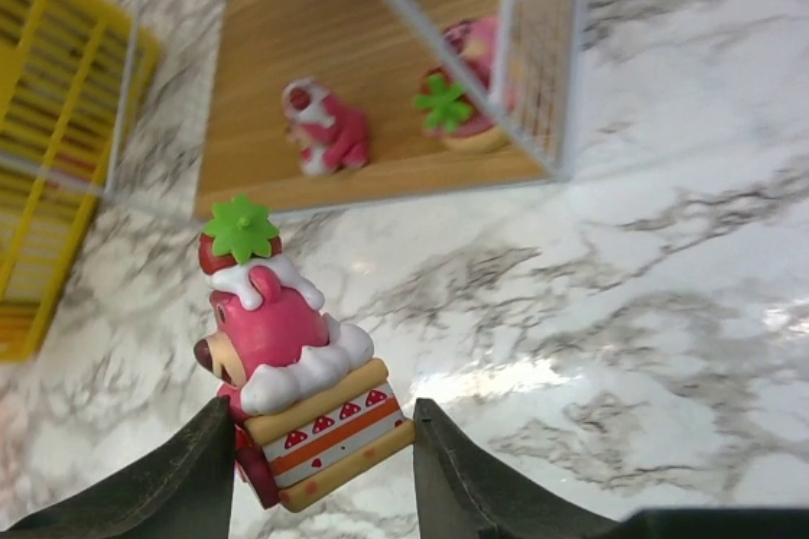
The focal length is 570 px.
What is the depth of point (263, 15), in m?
0.432
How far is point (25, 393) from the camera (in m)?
0.647
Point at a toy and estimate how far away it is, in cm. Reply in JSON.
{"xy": [315, 412], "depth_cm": 13.4}
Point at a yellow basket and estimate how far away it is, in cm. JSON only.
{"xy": [7, 65], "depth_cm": 45.8}
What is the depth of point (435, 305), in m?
0.319
